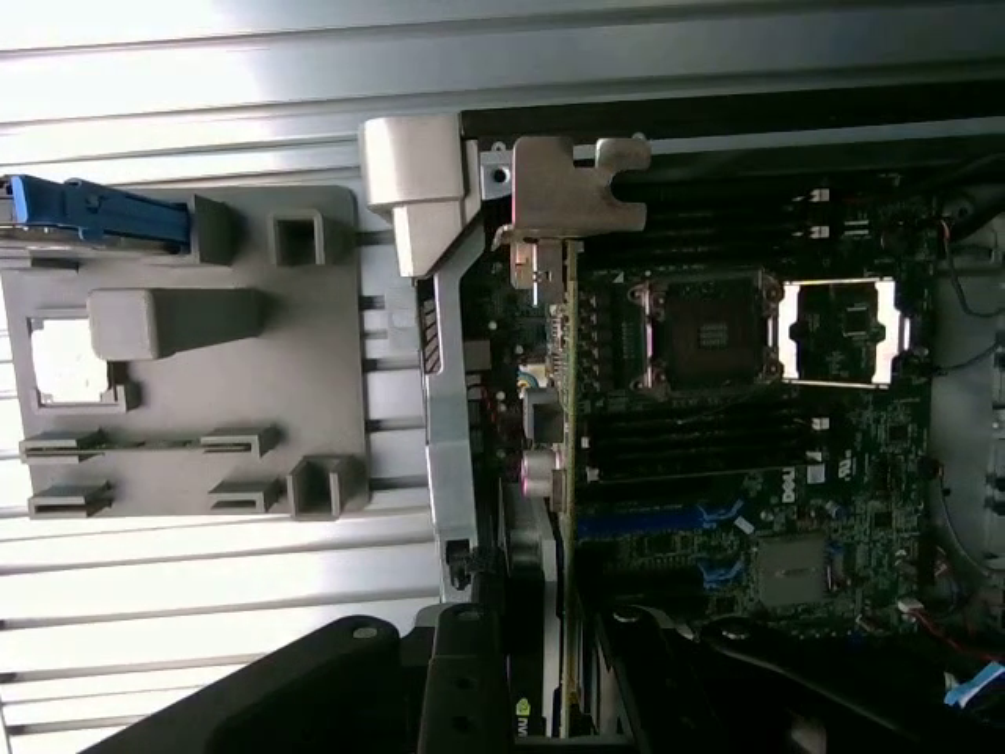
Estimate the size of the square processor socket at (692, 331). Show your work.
Real size ≈ 8.1 cm
Opposite edges: (645, 334), (777, 328)
Size in the image = √((777 - 645)² + (334 - 328)²) = 132 px
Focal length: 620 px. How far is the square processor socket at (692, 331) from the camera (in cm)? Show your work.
Distance from the camera = focal length × real size / size in the image = 620 × 8.1 / 132 = 38.0 cm
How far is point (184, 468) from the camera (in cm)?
39.9
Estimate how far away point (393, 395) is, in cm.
40.1
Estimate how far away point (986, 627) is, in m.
0.42
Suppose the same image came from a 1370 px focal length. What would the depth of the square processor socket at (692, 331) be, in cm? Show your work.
Distance from the camera = focal length × real size / size in the image = 1370 × 8.1 / 132 = 84.1 cm
